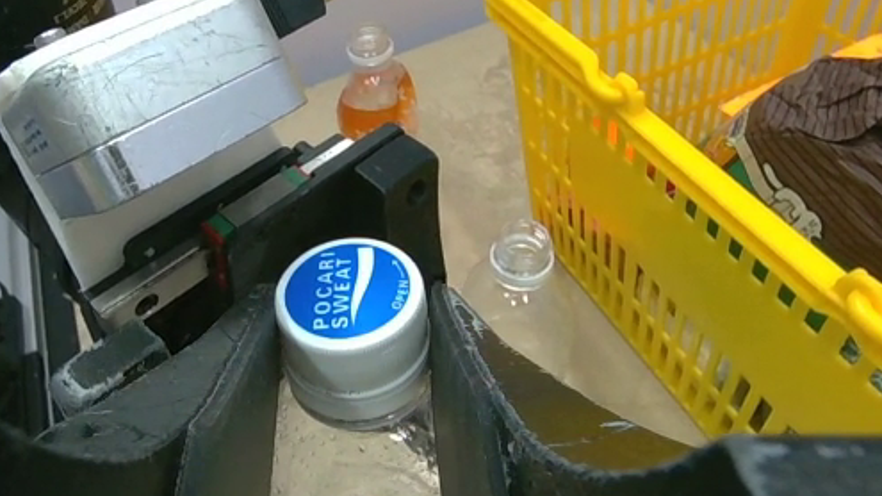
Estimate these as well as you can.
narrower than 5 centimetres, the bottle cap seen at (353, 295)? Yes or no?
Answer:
Yes
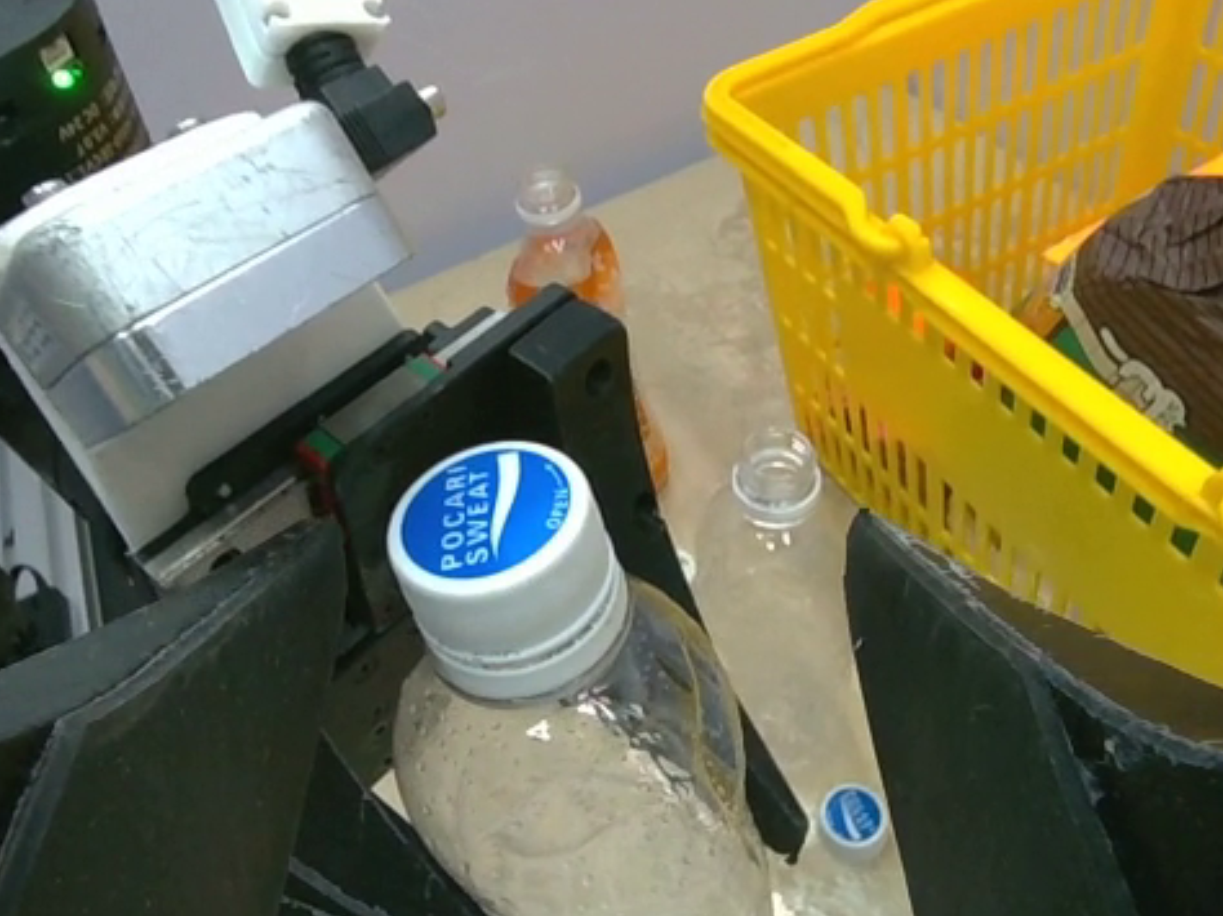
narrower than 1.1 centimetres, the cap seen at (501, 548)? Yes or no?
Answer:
No
